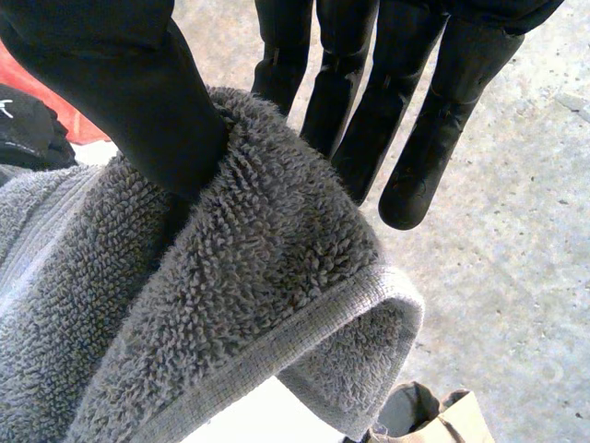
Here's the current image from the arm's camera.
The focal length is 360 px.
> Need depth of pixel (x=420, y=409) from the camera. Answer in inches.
15.6 in
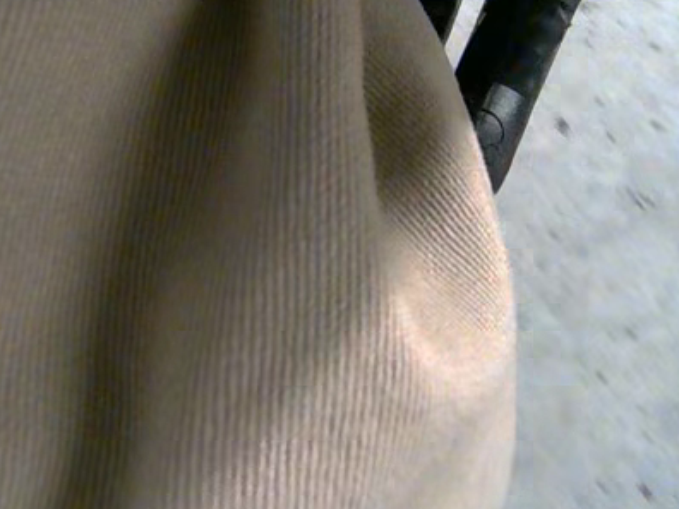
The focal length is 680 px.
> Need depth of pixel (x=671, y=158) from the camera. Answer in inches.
20.0 in
